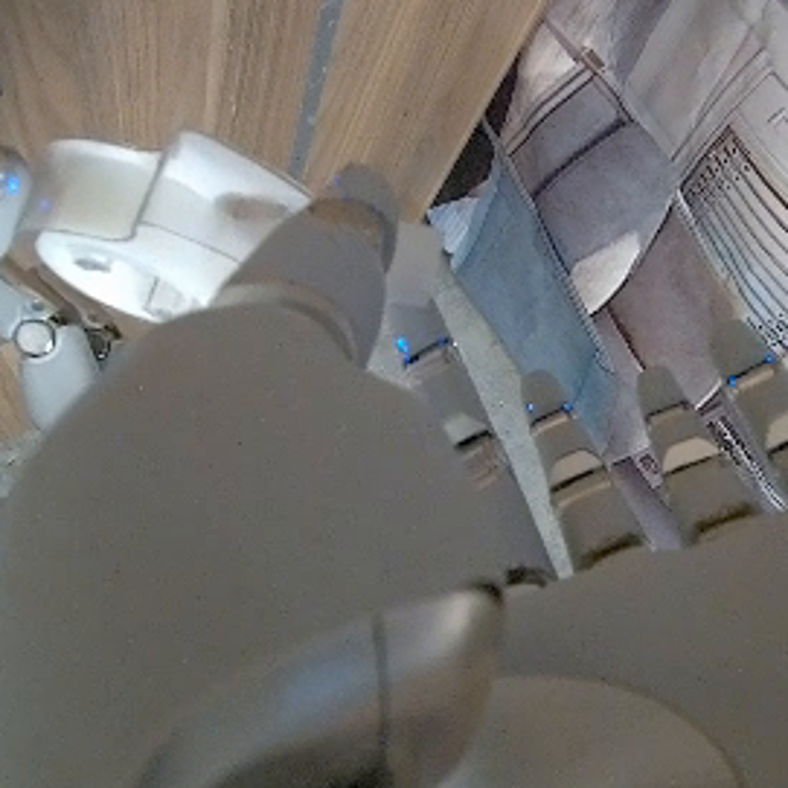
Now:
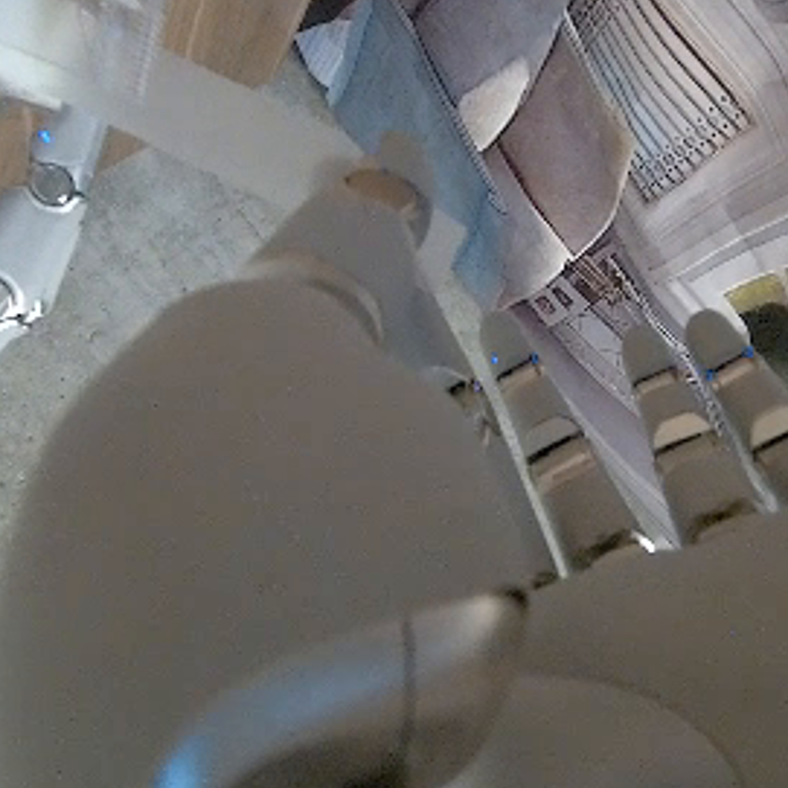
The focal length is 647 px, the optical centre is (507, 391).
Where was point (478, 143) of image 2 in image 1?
[588, 307]
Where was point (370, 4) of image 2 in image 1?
[496, 185]
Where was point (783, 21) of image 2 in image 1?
out of view
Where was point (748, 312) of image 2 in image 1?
out of view
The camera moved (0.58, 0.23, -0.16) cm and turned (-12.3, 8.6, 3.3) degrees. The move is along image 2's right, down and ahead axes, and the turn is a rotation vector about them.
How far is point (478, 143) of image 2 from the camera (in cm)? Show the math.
In image 1: (588, 307)
Lens distortion: small, but non-square pixels can throw off triangulation
Estimated depth ≈ 75.1 cm
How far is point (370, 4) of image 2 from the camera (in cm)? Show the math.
In image 1: (496, 185)
Lens distortion: small, but non-square pixels can throw off triangulation
Estimated depth ≈ 75.2 cm
